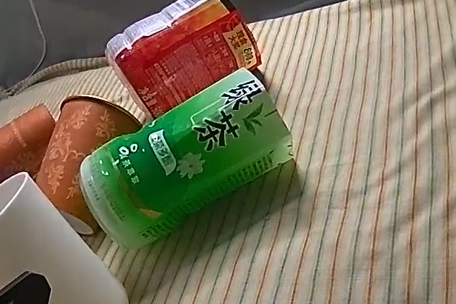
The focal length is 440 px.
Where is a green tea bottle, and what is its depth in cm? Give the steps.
Location: (144, 180)
Endpoints: (92, 213), (276, 110)
Size in pixels = sqrt((276 - 92)^2 + (213 - 110)^2) = 211 px
Real size: about 11.4 cm
Distance = focal length * real size / size in pixels = 440 * 11.4 / 211 = 23.8 cm
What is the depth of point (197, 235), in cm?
26.4
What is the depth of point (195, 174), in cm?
23.8
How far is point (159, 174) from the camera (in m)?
0.235
